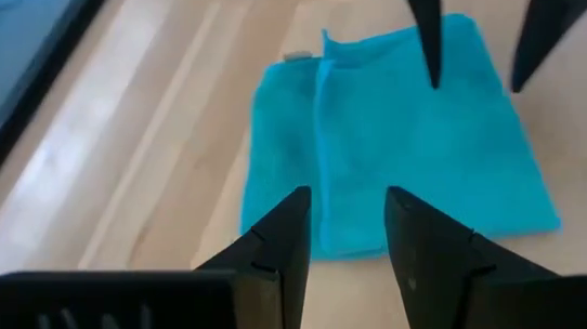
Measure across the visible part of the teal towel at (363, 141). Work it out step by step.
Actual size ≈ 16.9 cm
Opposite edges: (250, 158), (518, 120)
Apparent size = √((518 − 250)² + (158 − 120)²) = 271 px
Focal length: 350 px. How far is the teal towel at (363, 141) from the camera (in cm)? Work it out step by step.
Depth = focal length × actual size ÷ apparent size = 350 × 16.9 ÷ 271 = 21.8 cm
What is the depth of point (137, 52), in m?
0.34
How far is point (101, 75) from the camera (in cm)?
33.5
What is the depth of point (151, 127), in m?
0.29
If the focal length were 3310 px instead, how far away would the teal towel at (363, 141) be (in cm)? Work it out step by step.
Depth = focal length × actual size ÷ apparent size = 3310 × 16.9 ÷ 271 = 206.4 cm
